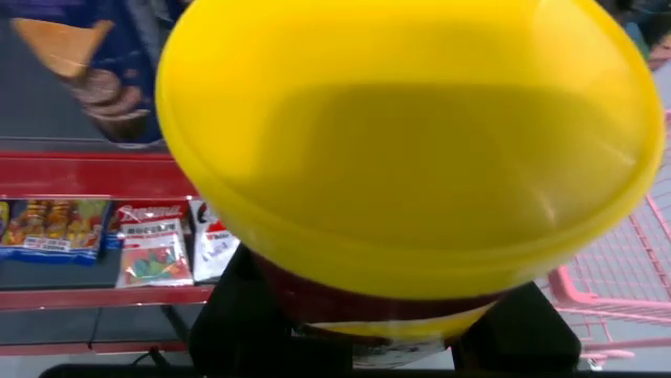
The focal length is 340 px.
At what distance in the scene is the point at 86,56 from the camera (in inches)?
7.15

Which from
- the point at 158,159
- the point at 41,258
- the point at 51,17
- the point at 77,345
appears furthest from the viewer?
the point at 77,345

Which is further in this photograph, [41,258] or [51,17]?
[41,258]

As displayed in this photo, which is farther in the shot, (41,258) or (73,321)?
(73,321)

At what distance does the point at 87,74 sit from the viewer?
19.1 cm

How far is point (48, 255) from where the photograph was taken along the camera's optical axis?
0.592 meters

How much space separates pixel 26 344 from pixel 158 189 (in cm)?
96.6

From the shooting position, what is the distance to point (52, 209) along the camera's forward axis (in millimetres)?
623

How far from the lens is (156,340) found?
913 mm

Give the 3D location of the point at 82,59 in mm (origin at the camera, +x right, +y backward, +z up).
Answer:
(-134, -183, 71)

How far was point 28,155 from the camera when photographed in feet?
0.814

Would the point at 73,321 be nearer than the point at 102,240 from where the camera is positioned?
No

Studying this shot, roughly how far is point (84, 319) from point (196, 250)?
0.558 meters

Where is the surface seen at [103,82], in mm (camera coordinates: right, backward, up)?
(-133, -198, 63)

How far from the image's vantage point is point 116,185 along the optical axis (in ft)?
0.865

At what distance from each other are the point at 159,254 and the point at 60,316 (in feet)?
1.837

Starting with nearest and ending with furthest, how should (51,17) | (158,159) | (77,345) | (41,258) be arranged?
(51,17)
(158,159)
(41,258)
(77,345)

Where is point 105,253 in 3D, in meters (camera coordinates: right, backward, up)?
(-0.408, -0.617, -0.110)

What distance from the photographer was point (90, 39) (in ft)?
0.572

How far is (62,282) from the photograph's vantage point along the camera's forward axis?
0.593m

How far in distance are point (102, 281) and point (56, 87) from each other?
0.439 metres

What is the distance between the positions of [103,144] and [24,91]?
0.288 ft

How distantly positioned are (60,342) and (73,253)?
0.480 m
